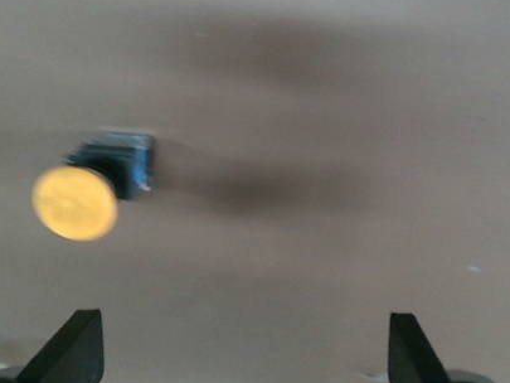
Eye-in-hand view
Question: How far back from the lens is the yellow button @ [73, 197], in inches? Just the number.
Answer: 9.3

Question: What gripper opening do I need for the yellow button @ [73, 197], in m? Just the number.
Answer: 0.040

